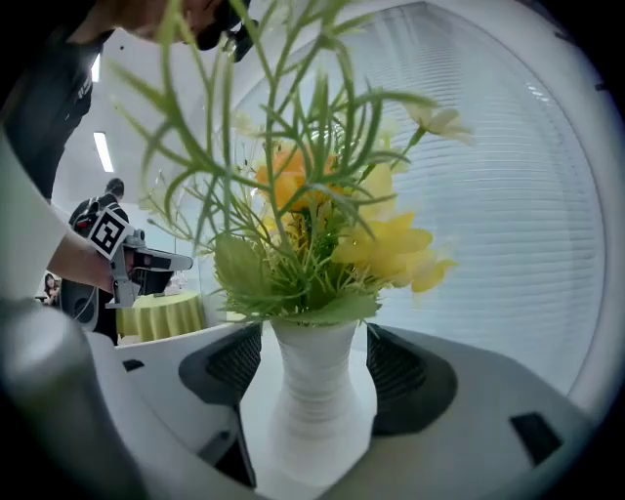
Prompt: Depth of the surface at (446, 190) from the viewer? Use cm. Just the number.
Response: 20.6

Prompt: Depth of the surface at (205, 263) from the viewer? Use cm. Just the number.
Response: 93.9

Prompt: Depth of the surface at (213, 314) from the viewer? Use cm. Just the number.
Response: 88.9

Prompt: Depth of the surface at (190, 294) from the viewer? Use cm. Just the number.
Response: 104.6

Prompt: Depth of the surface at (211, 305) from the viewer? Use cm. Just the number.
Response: 89.9

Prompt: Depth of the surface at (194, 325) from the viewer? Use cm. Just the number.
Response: 91.7

